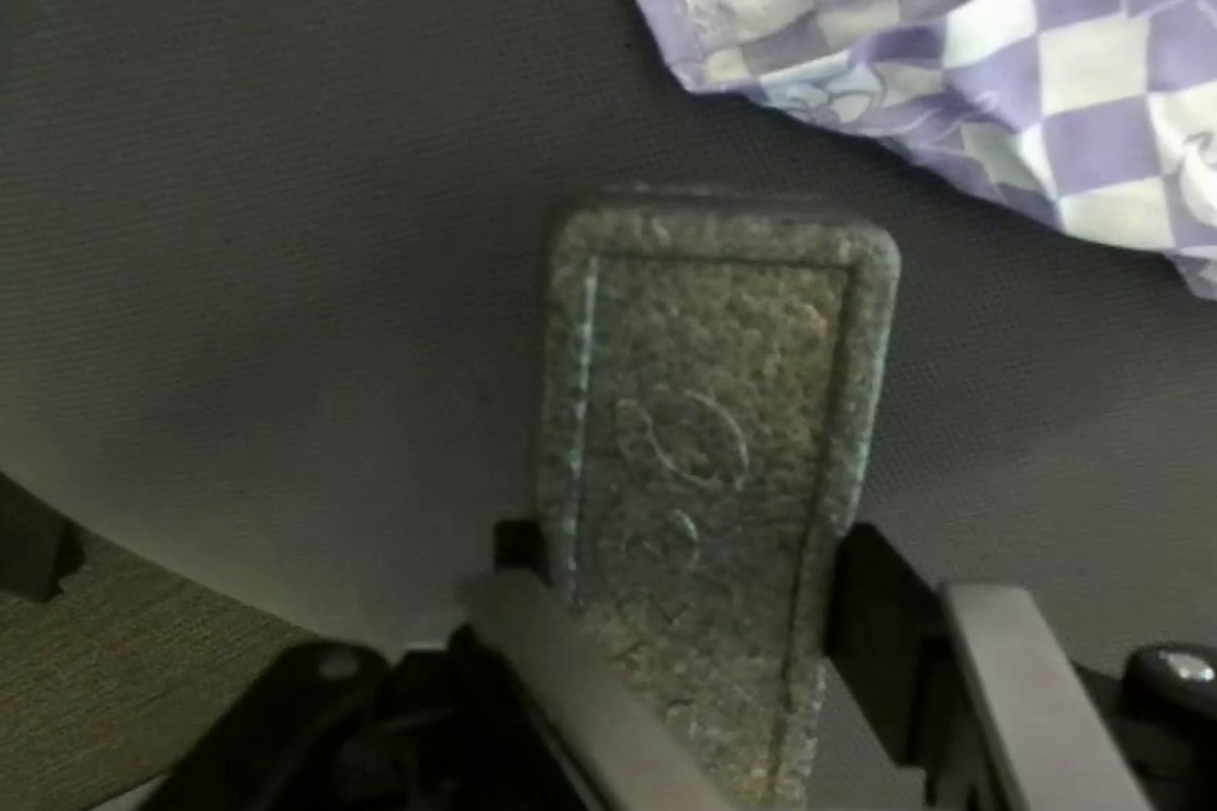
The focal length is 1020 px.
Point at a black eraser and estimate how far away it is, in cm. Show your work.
Position in the image: (719, 409)
Endpoints: (533, 465), (852, 521)
Size in the image = √((852 − 533)² + (521 − 465)²) = 324 px
True size ≈ 5.1 cm
Depth = focal length × true size / size in the image = 1020 × 5.1 / 324 = 16.1 cm
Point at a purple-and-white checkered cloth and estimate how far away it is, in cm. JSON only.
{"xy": [1083, 101], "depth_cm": 16.6}
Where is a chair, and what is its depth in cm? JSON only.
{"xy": [189, 284], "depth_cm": 20.8}
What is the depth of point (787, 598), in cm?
16.7
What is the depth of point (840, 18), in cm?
17.3
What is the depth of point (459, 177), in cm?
19.8
